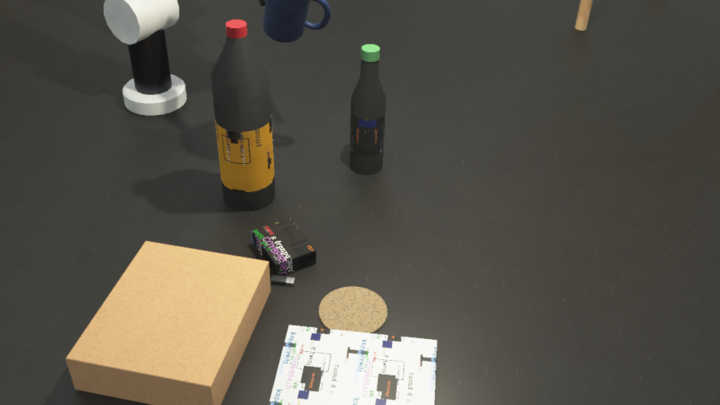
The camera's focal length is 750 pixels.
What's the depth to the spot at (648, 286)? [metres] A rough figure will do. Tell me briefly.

Around 1.1 m.

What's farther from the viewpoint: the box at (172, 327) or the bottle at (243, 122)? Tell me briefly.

the bottle

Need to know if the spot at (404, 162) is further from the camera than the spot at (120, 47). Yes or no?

No.

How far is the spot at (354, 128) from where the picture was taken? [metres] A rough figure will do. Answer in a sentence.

The camera is 1.3 m from the spot at (354, 128).

